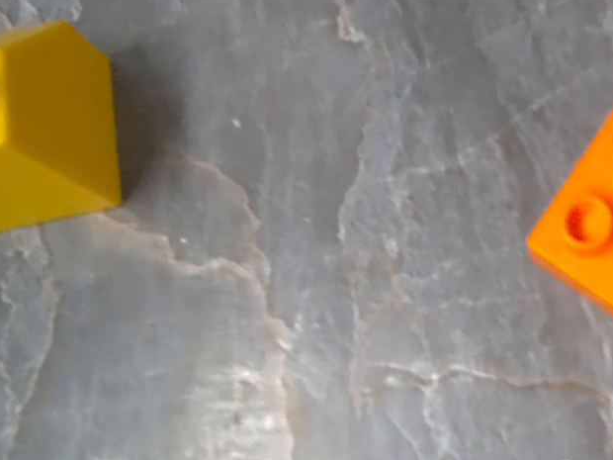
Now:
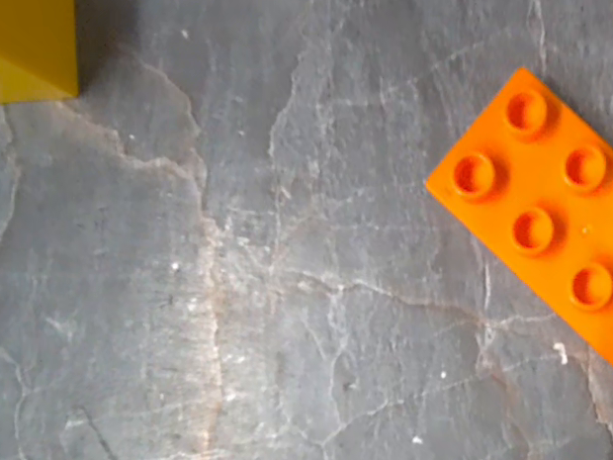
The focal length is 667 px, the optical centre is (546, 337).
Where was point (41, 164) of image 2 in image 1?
[82, 284]
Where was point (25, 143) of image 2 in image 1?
[63, 264]
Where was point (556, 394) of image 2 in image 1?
out of view
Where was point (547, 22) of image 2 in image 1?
out of view
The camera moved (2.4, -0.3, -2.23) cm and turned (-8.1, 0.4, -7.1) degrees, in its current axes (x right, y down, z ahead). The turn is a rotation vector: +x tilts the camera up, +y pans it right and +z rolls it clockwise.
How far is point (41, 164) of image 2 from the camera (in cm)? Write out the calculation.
Same point in image 1: (82, 284)
Lens distortion: small, but non-square pixels can throw off triangulation
Depth ≈ 14.9 cm
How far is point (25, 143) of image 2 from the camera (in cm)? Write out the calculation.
Same point in image 1: (63, 264)
Lens distortion: small, but non-square pixels can throw off triangulation
Depth ≈ 15.0 cm
